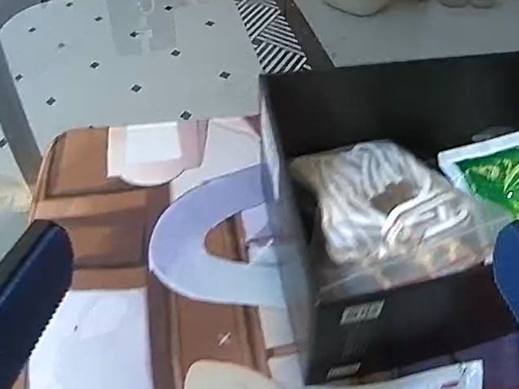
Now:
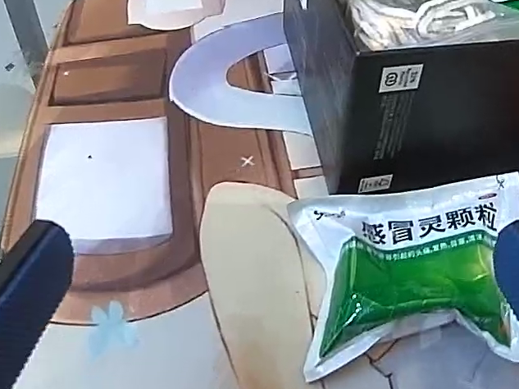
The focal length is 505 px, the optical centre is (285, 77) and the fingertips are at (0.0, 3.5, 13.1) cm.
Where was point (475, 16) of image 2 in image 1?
[446, 216]
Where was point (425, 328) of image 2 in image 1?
out of view
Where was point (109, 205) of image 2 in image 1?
[96, 379]
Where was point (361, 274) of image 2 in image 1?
out of view
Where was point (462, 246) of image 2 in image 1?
out of view
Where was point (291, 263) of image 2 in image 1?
out of view
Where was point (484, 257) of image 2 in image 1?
out of view
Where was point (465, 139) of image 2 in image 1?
[430, 332]
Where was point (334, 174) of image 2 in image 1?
[305, 355]
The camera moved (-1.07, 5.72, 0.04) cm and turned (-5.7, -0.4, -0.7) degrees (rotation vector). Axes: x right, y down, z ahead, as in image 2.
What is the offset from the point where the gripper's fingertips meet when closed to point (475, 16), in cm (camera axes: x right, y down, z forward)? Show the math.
In image 1: (446, 216)
Lens distortion: too large to triangulate
Depth ≈ 17.8 cm
Right of the camera ≈ 7.1 cm
Down from the camera ≈ -2.3 cm
From the fingertips = (right, down, depth) − fingertips = (7.1, -2.3, 17.8) − (0.0, 3.5, 13.1) = (7.1, -5.8, 4.7) cm
Is that point where the fingertips would close? no
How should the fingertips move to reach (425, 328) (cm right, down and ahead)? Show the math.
In image 1: out of view, so can't triangulate
Depth ≈ 14.8 cm
Right of the camera ≈ 4.6 cm
Down from the camera ≈ 8.3 cm
From the fingertips = (right, down, depth) − fingertips = (4.6, 8.3, 14.8) − (0.0, 3.5, 13.1) = (4.6, 4.8, 1.7) cm
Is that point where the fingertips would close? no
